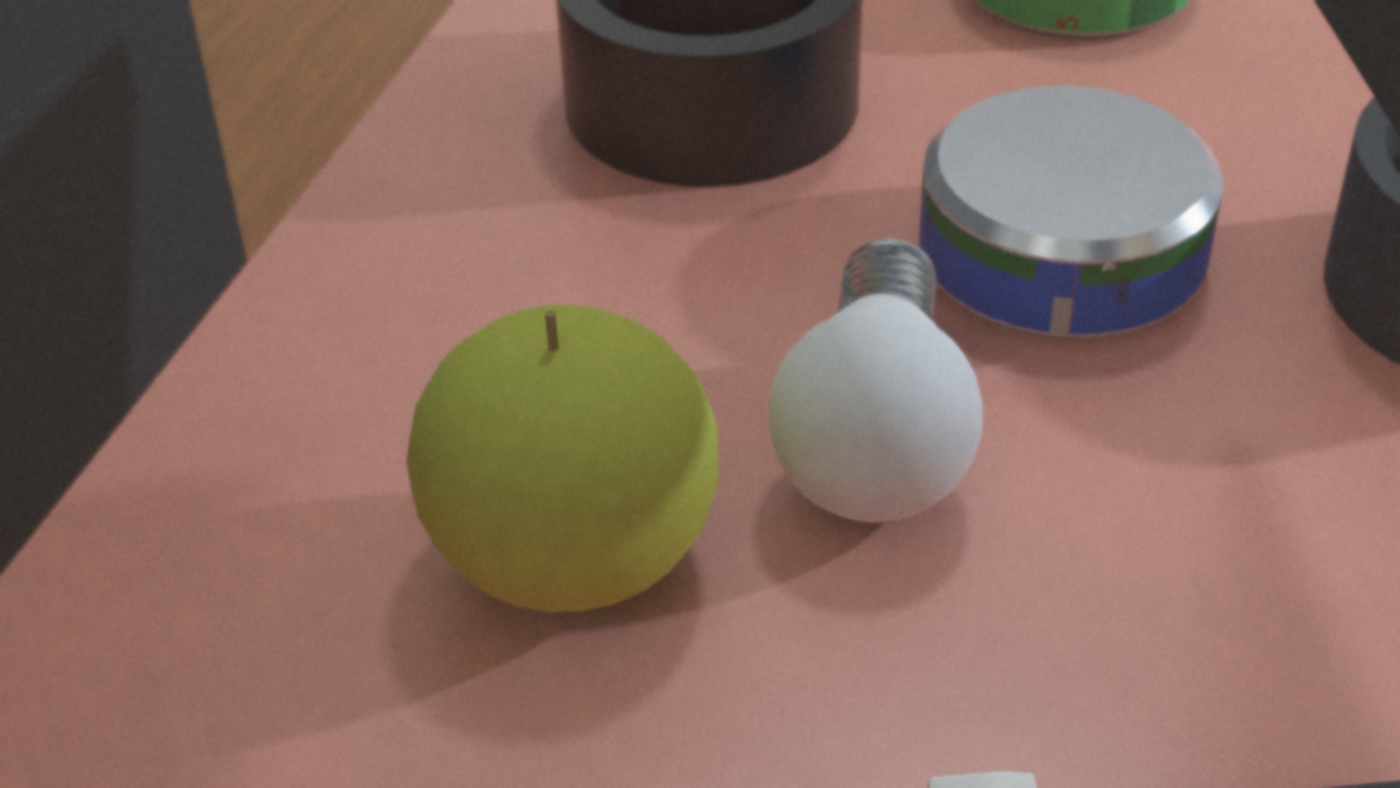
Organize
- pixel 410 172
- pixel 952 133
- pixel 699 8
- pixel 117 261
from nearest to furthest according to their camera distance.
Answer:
pixel 952 133
pixel 410 172
pixel 699 8
pixel 117 261

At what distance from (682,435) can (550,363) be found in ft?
0.114

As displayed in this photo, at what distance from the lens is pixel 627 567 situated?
1.499ft

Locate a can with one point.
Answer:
(1069, 211)

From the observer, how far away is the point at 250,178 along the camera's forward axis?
2.158 meters

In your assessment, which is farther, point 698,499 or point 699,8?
point 699,8

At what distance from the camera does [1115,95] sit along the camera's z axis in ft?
1.941

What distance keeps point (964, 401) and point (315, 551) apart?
0.169 meters

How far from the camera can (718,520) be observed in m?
0.511

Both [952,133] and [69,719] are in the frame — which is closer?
[69,719]

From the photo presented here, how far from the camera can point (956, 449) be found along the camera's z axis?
0.482m

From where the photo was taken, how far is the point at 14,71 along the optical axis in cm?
80.7

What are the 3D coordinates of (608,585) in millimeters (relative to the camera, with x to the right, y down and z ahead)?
(-21, 44, 460)

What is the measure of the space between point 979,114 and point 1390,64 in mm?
167

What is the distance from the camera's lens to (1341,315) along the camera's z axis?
1.854 feet

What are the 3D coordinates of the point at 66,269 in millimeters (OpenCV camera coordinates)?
(-278, -55, 870)

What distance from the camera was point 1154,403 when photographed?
21.29 inches

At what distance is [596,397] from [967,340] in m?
0.152
